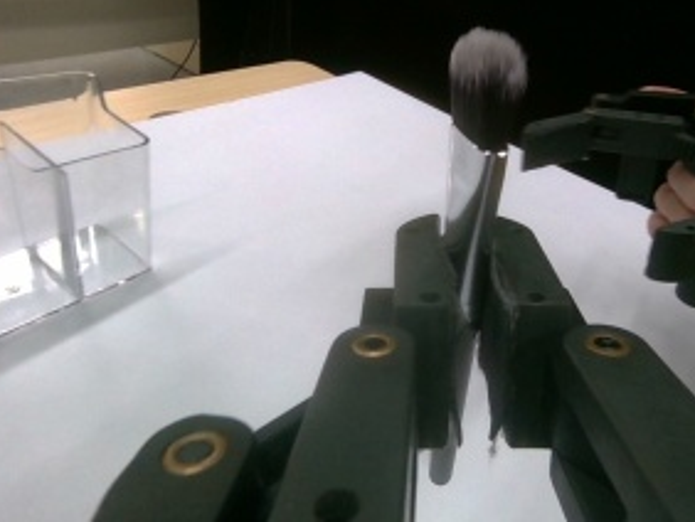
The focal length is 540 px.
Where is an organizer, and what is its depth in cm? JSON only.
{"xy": [18, 225], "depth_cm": 23.1}
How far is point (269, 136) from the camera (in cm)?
48.2
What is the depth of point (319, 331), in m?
0.307
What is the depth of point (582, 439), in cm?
7.0
